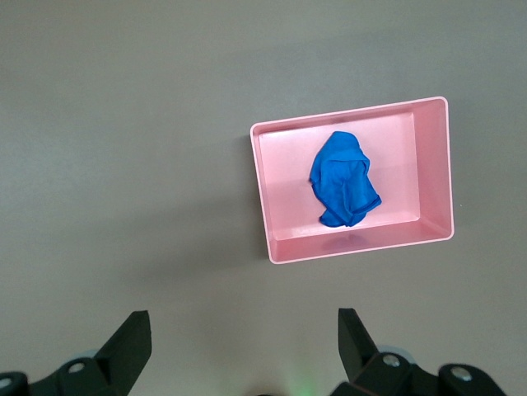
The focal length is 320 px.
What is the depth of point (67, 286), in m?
0.669
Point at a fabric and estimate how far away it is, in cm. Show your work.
Position in the image: (342, 187)
Edge pixels: (329, 138), (354, 223)
Size in pixels = sqrt((354 - 329)^2 + (223 - 138)^2) = 89 px
Actual size ≈ 17.0 cm
Distance from the camera = focal length * actual size / size in pixels = 320 * 17.0 / 89 = 61.1 cm
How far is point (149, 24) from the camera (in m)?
0.580
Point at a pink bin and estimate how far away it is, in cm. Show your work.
Position in the image: (403, 136)
Edge pixels: (260, 194), (450, 166)
Size in pixels = sqrt((450 - 260)^2 + (194 - 166)^2) = 192 px
Actual size ≈ 33.6 cm
Distance from the camera = focal length * actual size / size in pixels = 320 * 33.6 / 192 = 56.0 cm
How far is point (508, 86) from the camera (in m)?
0.596
